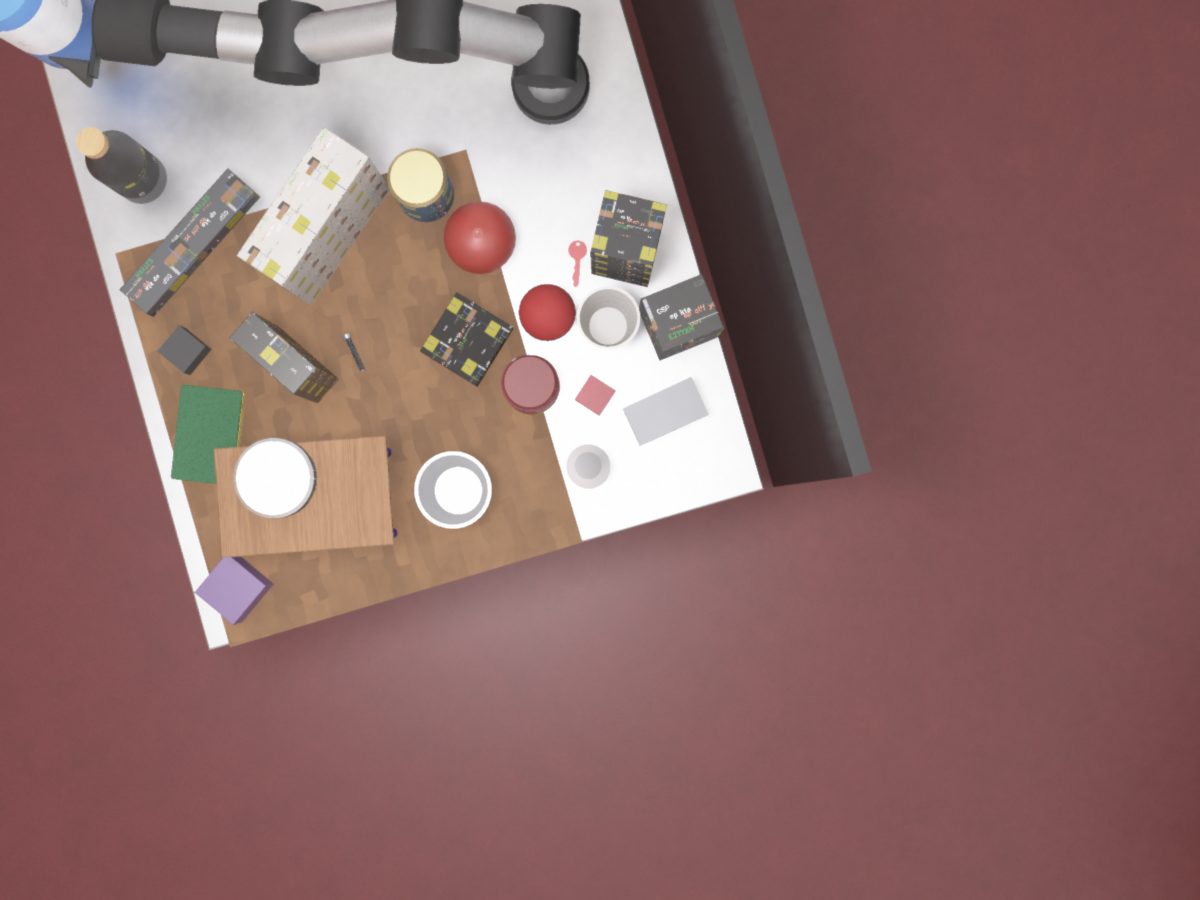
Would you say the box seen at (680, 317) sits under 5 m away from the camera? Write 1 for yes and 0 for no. 1
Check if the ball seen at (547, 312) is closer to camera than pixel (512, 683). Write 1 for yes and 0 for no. 1
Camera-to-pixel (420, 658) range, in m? From the lens, pixel (420, 658) is about 3.0 m away.
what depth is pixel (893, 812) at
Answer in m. From where the picture was taken, pixel (893, 812) is about 3.0 m away.
